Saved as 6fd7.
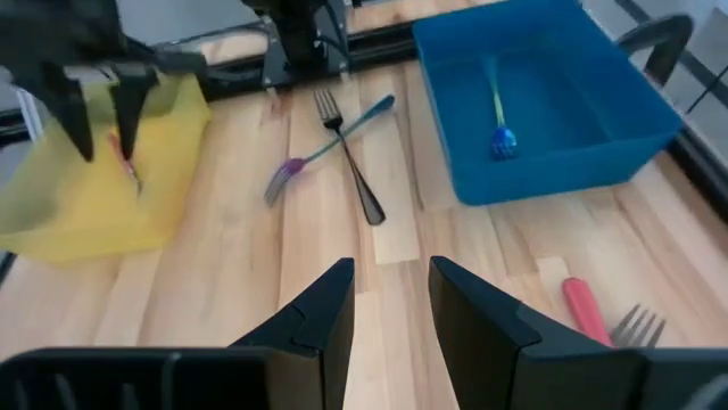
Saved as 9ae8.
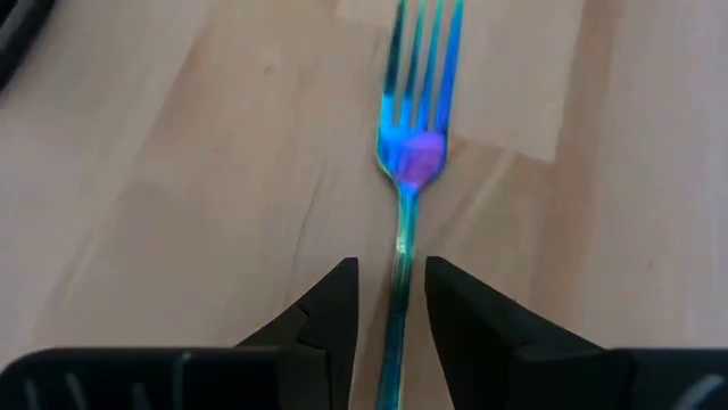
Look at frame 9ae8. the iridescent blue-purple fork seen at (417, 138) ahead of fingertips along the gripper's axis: 2 centimeters
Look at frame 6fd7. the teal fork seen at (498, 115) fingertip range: 36 centimeters
